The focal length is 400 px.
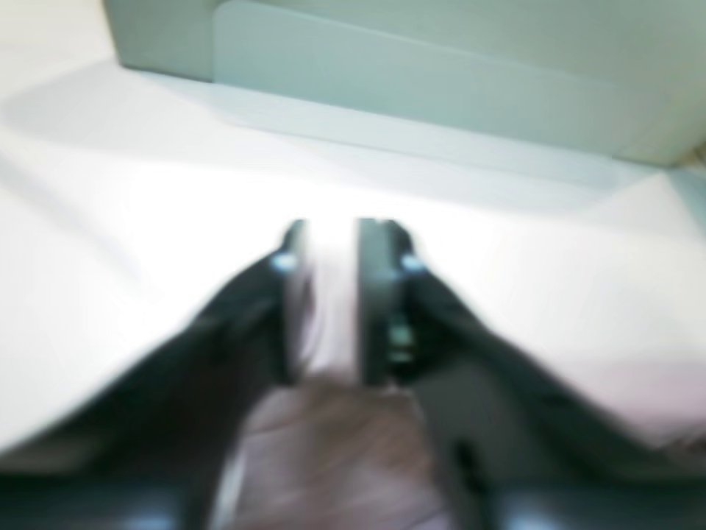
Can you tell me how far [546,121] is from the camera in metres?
0.528

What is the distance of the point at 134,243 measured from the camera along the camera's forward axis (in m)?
0.365

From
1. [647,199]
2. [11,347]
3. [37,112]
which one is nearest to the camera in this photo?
[11,347]

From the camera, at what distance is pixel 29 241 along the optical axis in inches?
13.44

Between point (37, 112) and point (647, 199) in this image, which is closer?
point (37, 112)

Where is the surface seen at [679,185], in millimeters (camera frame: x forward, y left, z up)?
(617, -491, 119)

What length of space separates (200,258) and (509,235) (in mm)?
348

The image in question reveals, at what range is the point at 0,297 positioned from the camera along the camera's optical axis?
0.312 meters

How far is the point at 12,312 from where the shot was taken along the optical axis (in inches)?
12.15

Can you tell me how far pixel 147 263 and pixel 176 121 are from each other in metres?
0.187

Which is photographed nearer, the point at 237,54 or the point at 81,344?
the point at 81,344

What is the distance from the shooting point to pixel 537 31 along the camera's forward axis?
42.2cm

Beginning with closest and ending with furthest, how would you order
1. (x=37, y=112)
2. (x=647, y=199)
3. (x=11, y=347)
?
1. (x=11, y=347)
2. (x=37, y=112)
3. (x=647, y=199)

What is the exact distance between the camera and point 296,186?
0.442 metres

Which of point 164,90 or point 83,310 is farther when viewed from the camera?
point 164,90

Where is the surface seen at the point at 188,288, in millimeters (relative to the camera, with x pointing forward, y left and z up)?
(354, 149, -22)

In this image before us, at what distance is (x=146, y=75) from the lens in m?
0.474

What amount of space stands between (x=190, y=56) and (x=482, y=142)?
1.256ft

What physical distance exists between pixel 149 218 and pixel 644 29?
537 millimetres

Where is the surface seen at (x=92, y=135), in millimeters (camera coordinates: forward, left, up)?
(415, 279, 139)

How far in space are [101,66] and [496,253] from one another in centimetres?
51.6

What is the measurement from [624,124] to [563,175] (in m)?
0.092

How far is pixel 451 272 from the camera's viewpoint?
1.425 ft
